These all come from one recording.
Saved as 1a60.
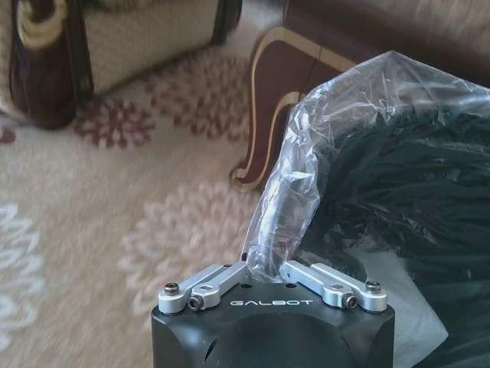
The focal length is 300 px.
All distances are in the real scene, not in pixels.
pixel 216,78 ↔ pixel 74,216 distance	730 mm
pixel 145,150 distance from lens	804 mm
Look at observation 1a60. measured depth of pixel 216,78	1129 mm
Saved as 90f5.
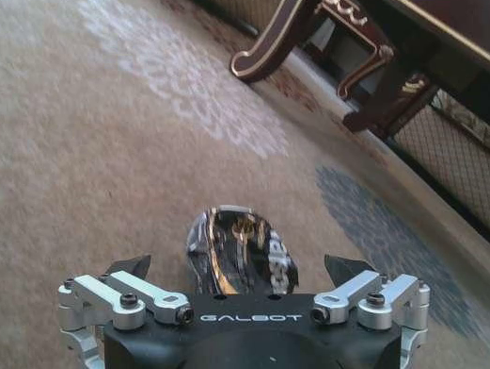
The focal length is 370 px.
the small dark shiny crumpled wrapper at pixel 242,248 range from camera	284 mm
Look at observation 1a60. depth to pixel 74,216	630 mm
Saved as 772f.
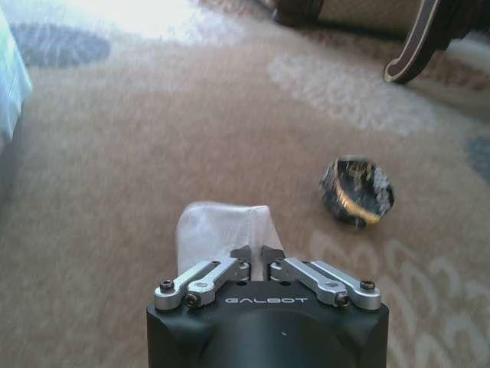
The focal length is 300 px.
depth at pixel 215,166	417 mm
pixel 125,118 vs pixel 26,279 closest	Pixel 26,279
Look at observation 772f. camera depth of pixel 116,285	263 mm
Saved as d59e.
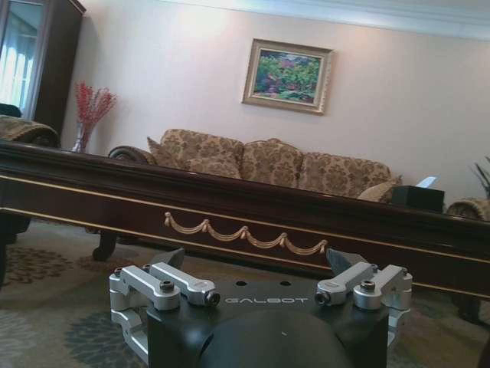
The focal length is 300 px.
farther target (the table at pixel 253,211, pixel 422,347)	Pixel 422,347
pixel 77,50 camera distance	3029 mm
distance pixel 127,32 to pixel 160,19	361 mm
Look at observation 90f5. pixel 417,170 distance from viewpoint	1698 mm
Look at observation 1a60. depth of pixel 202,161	830 mm
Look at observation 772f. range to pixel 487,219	447 mm
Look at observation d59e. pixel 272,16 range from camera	2932 mm
